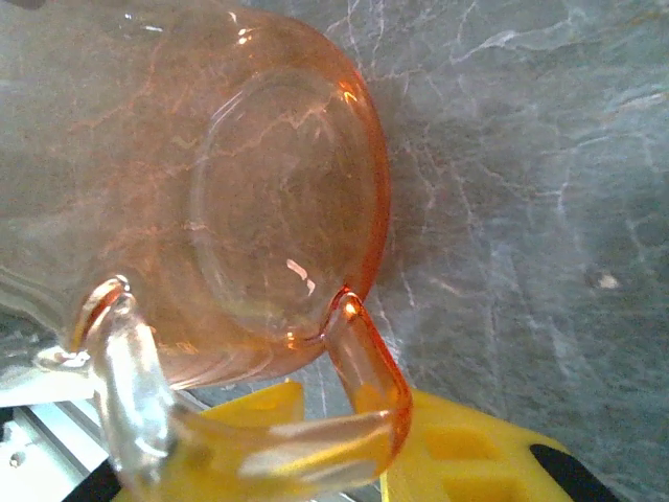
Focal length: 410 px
[INFO] point (186, 257) z distance from camera (centimetres): 11.9
[INFO] Euclidean distance point (186, 257) to point (375, 186) (centimetres): 5.9
[INFO] point (375, 186) depth estimate (centimetres): 10.6
[INFO] depth to point (289, 406) (centimetres): 7.7
[INFO] 3D distance between point (490, 83) and point (470, 158) (centimetres): 1.7
